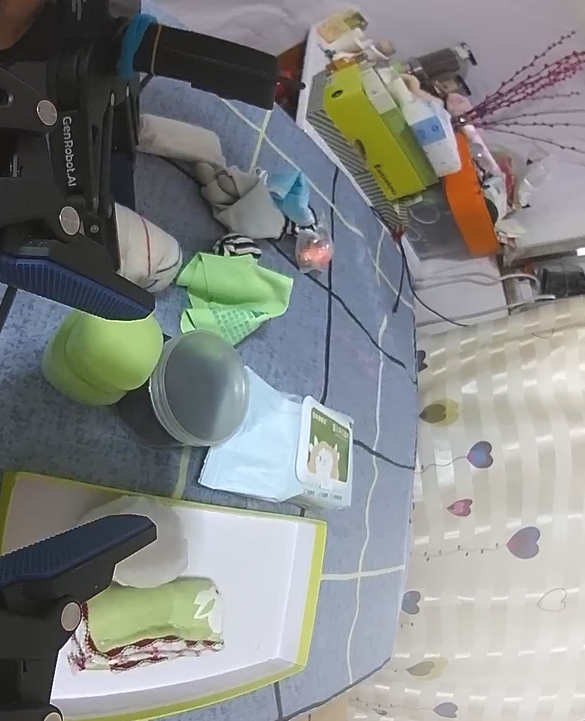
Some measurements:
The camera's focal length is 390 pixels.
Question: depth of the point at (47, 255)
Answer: About 67 mm

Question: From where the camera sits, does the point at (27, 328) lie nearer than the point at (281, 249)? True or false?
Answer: True

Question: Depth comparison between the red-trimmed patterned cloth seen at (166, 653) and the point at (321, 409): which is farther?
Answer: The point at (321, 409)

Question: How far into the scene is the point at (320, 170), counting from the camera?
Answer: About 552 mm

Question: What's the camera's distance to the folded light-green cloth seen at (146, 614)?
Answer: About 182 mm

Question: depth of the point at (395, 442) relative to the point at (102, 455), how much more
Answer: About 367 mm

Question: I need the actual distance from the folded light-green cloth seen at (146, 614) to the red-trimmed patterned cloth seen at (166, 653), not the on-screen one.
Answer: About 28 mm

